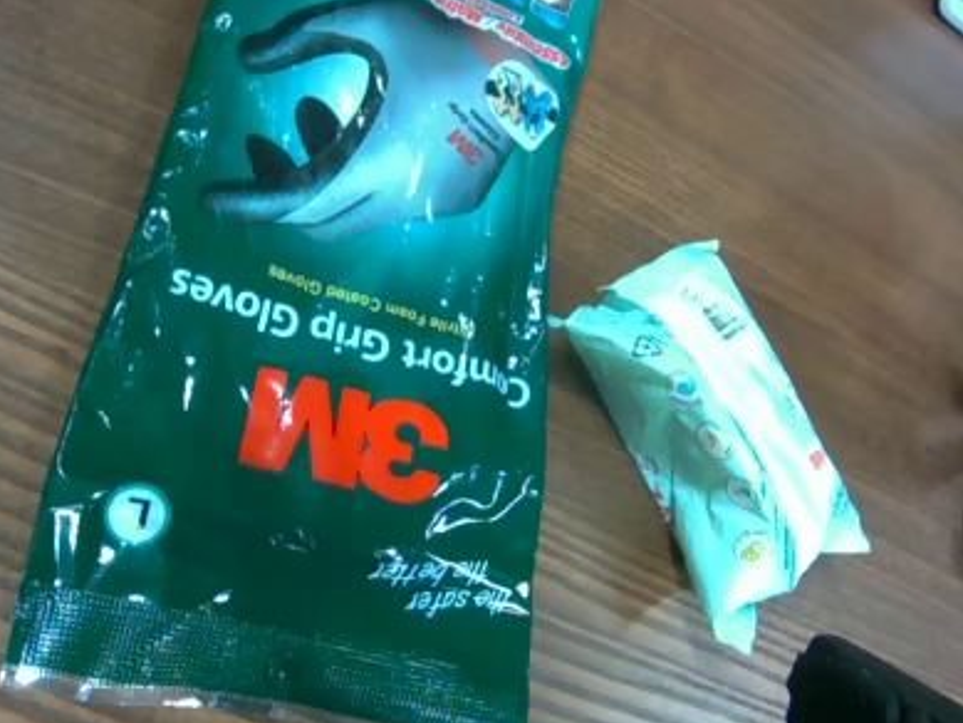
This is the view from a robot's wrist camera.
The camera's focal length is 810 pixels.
What depth would a depth sensor at the camera report for the green glove pack at (280, 570) (cm)? I'd say 21.2 centimetres.
Estimate the left/right move needed to align the gripper with the pale green packet at (672, 342). (in cm) Looks like 9.5 centimetres to the right.
how far is the green glove pack at (280, 570) off the gripper centerline, left or right (cm)? About 2.4 centimetres to the left.
What's the remaining forward stroke to the pale green packet at (672, 342) (cm)? Estimated 16.5 centimetres.
